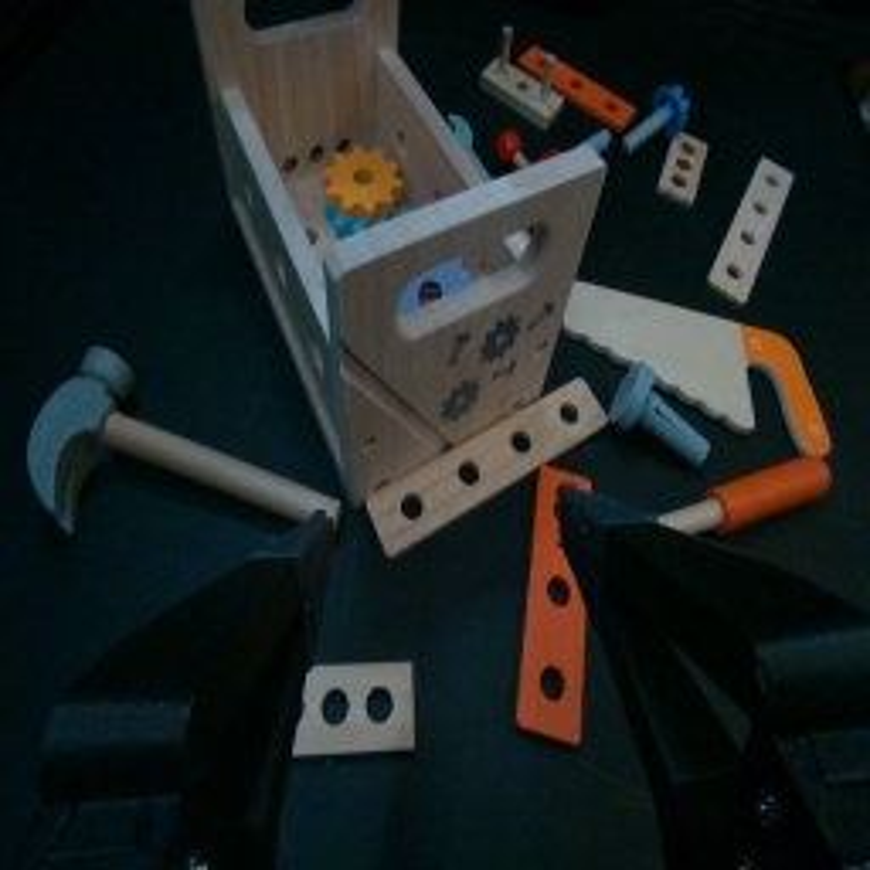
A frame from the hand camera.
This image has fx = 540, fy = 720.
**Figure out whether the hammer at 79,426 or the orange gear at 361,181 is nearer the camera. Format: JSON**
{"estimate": "hammer"}

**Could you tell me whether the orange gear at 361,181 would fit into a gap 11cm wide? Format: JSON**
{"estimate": true}

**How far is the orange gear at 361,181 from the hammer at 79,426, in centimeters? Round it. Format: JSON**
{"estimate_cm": 21}

